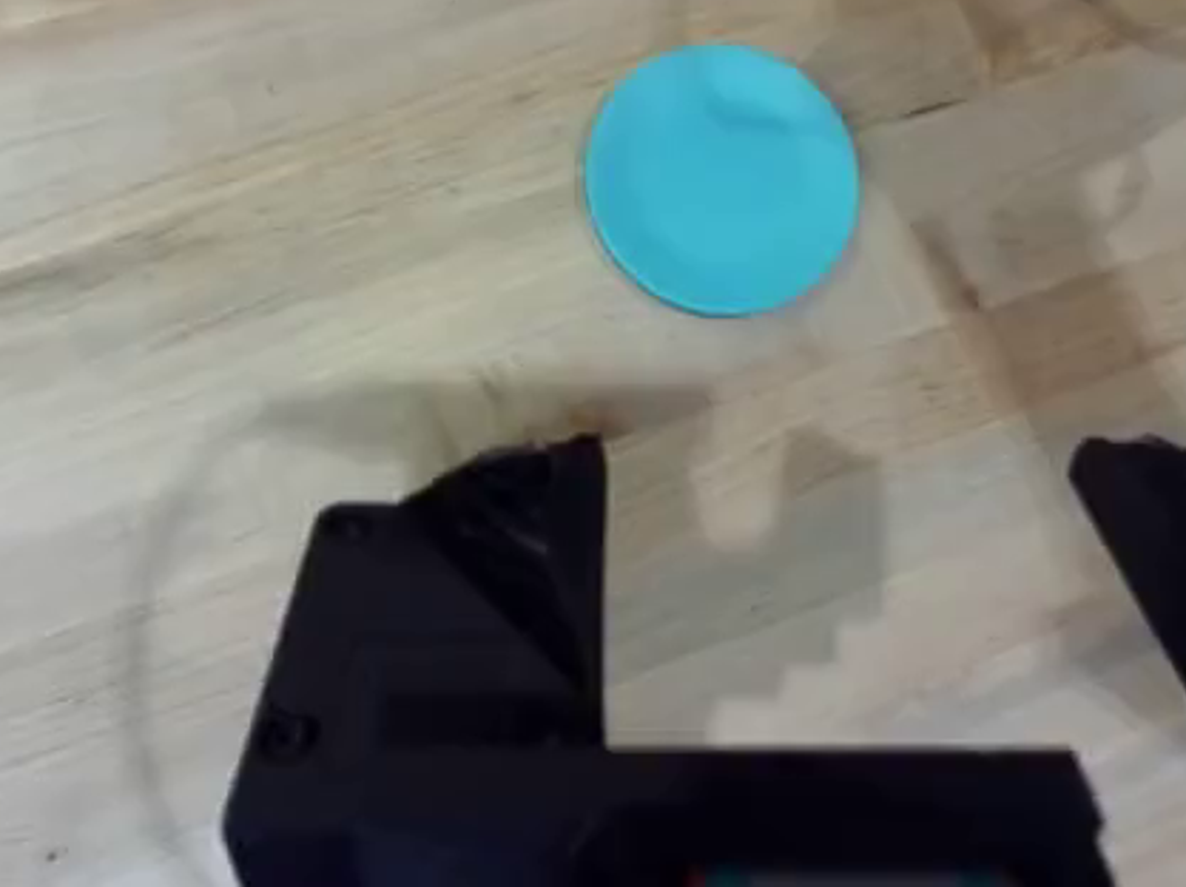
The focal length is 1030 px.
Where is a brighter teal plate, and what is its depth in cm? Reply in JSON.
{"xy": [718, 163], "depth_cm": 43.2}
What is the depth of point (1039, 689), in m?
0.430
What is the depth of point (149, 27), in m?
0.412
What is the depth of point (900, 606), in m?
0.426
